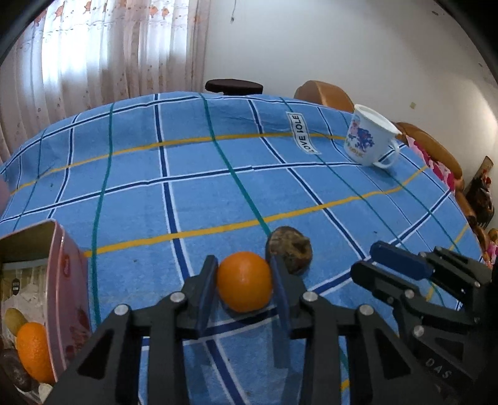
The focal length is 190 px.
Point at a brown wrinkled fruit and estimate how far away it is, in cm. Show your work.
Position in the image: (291, 249)
Opposite edges: (268, 237), (311, 262)
Apparent span = √((311 − 268)² + (262 − 237)²) = 50 px
Real span ≈ 3.7 cm
Distance from the camera = focal length × real span / apparent span = 190 × 3.7 / 50 = 14.1 cm
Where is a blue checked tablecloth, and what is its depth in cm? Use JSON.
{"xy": [217, 193], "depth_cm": 19.1}
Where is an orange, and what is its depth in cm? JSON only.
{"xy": [244, 282], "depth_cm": 10.2}
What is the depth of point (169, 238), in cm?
14.6
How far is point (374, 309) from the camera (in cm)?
6.1
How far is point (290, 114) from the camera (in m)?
0.297
